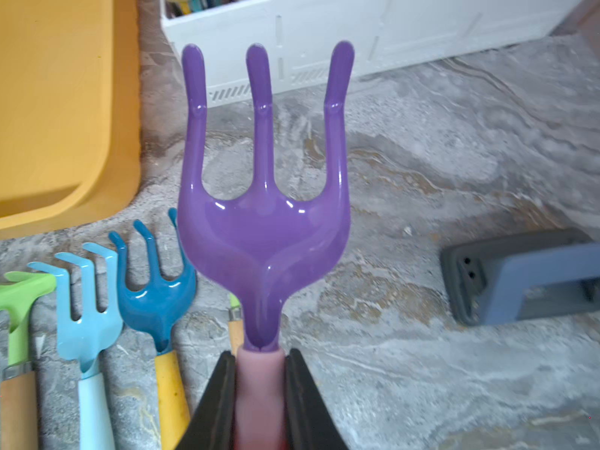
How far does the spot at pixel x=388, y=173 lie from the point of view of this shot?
246 millimetres
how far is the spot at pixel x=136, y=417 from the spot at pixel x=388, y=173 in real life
301 millimetres
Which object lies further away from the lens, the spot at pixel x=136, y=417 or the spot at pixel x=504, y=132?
the spot at pixel x=504, y=132
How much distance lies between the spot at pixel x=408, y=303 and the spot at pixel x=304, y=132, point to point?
171 millimetres
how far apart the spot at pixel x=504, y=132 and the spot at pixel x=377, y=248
152 millimetres
